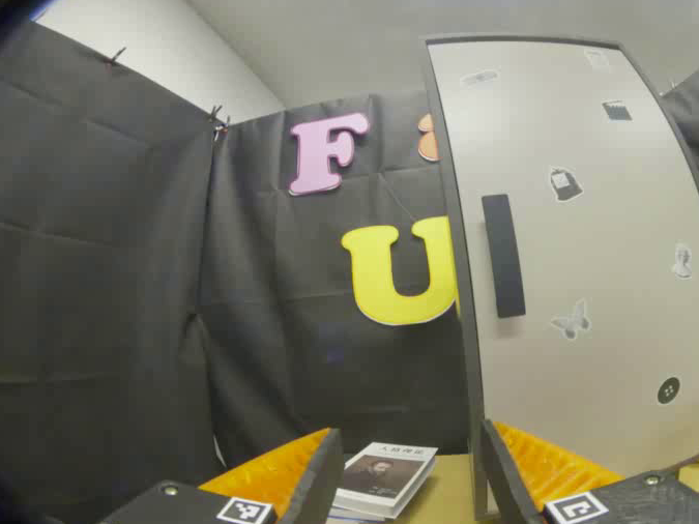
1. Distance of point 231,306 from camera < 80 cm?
No
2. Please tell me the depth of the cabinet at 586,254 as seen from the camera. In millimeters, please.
324 mm.
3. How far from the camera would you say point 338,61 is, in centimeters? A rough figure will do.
It's 224 cm away.
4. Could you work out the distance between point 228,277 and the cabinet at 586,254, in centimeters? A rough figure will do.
Roughly 101 cm in a straight line.
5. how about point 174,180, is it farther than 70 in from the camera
No
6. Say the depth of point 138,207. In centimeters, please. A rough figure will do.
Its depth is about 89 cm.
